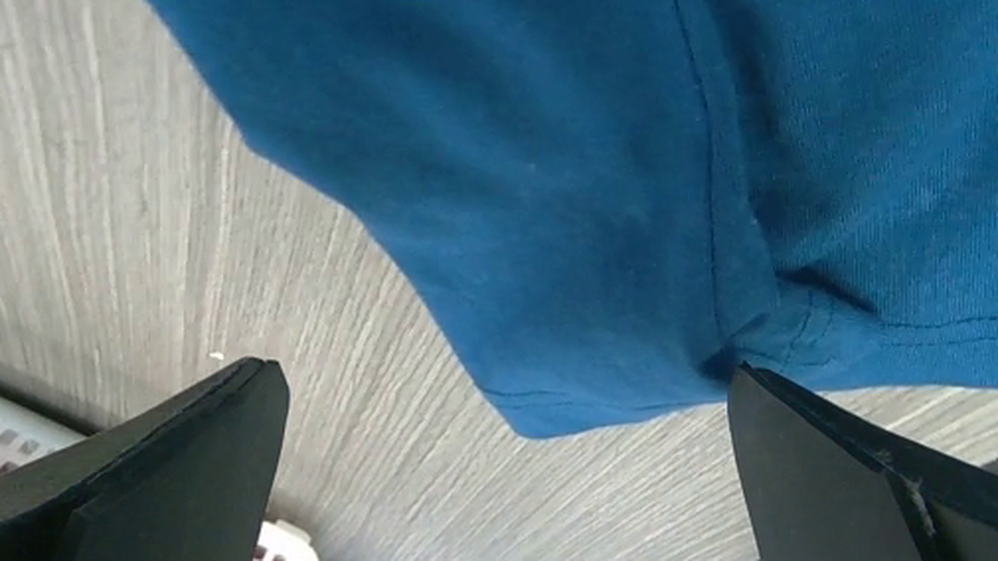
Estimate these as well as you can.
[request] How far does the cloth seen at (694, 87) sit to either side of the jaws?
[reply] That's 0.034 m to the right.
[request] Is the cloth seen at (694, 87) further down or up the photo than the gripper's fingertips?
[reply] The cloth seen at (694, 87) is further up in the photo.
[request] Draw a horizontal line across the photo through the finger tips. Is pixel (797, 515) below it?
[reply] Yes.
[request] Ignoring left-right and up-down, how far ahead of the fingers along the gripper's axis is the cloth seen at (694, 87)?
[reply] Still 0.033 m.
